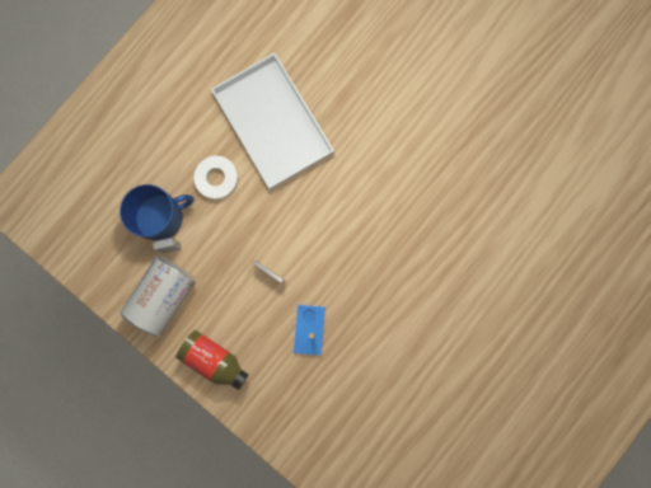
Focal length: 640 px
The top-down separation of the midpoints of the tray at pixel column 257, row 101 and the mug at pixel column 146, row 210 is 10 in.
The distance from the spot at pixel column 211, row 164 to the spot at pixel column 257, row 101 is 5 in.
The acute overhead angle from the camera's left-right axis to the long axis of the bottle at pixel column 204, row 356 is 33°.
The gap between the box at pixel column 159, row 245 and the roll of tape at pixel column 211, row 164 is 3 in.
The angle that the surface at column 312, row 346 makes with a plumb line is 90°.
